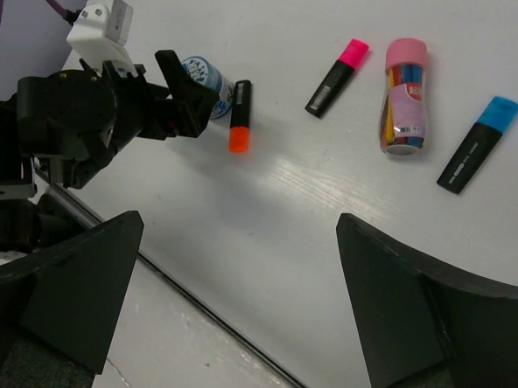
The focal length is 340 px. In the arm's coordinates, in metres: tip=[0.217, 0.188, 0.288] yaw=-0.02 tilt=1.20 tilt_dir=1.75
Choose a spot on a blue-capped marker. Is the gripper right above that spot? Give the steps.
Blue-capped marker: pixel (494, 121)
Spot straight below the gripper: (355, 252)
Error right in the picture ≈ 0.148 m
Error up in the picture ≈ 0.124 m
Picture right, in the arm's axes = (cos(yaw), sin(yaw)) = (cos(-0.02), sin(-0.02)) = (1.000, -0.020)
Picture up, in the arm's axes = (-sin(yaw), cos(yaw)) = (0.020, 1.000)
Move = error right × picture right + error up × picture up = 0.148 × (1.000, -0.020) + 0.124 × (0.020, 1.000) = (0.150, 0.121) m
Target = tip + move = (0.217, 0.188) + (0.150, 0.121) = (0.367, 0.309) m
Length of the move = √(0.150² + 0.121²) = 0.193 m
Lined up (within 0.02 m)? 0.193 ≥ 0.02, so no
